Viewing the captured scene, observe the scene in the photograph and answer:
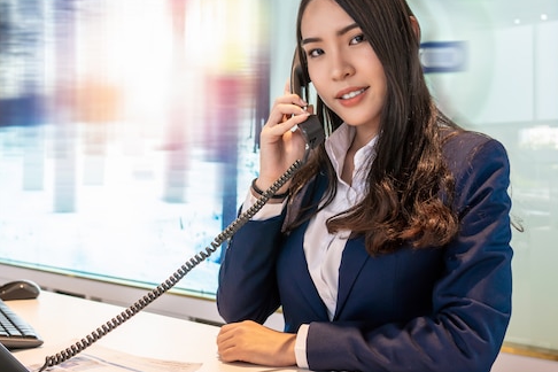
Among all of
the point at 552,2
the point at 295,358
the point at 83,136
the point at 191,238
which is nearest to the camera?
the point at 295,358

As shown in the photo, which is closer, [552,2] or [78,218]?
[552,2]

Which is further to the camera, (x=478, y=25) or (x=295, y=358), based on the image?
(x=478, y=25)

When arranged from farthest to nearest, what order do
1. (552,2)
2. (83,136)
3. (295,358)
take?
(83,136) > (552,2) > (295,358)

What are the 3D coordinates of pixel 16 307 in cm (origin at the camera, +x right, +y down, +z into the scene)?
(-72, 33, 195)

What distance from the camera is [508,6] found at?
2.62 metres

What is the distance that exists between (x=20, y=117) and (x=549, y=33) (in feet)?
12.6

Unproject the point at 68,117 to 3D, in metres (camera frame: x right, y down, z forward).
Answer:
(-1.40, -0.46, 4.69)

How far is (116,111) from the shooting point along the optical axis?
4.28 m

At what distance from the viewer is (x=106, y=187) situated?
4.35 metres

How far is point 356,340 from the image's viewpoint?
1.21m

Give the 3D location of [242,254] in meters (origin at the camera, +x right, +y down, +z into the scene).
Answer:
(-0.08, 0.15, 1.54)

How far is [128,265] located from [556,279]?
2.53 meters

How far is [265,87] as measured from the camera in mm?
3491

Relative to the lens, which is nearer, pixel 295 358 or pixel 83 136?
pixel 295 358

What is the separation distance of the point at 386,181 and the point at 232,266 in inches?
15.9

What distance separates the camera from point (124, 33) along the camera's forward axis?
167 inches

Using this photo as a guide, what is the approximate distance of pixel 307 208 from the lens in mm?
1557

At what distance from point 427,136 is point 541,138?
1.28m

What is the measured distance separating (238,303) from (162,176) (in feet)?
8.12

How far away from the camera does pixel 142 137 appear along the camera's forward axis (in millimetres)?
4077

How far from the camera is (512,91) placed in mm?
2611

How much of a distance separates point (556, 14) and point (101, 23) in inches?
114
